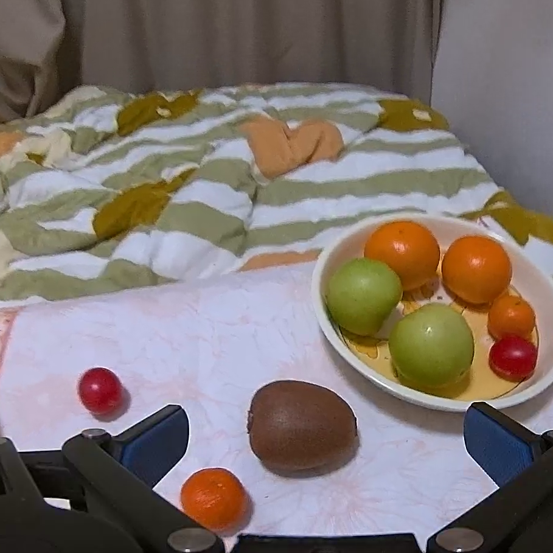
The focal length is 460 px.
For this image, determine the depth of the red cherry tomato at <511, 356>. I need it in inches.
About 11.7 in.
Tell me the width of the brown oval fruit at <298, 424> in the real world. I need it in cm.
That'd be about 6.2 cm.
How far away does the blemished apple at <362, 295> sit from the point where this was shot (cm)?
The camera is 30.0 cm from the blemished apple at <362, 295>.
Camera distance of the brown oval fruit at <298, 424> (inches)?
Approximately 9.6 in.
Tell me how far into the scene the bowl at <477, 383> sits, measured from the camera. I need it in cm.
The bowl at <477, 383> sits about 30.3 cm away.
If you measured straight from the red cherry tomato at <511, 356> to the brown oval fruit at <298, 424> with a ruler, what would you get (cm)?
I'd say 15.5 cm.
